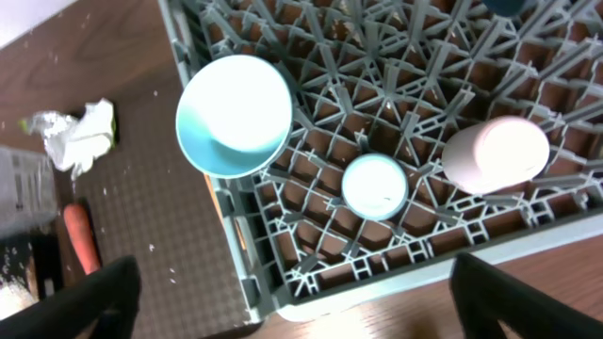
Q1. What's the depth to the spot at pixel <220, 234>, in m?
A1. 0.422 m

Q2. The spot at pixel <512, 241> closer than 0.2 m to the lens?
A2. no

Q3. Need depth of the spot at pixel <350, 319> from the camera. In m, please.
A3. 0.371 m

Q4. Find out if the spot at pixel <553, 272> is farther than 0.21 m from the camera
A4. yes

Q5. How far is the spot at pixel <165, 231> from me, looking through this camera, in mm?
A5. 445 mm

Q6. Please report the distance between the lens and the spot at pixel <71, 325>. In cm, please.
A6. 6.3 cm

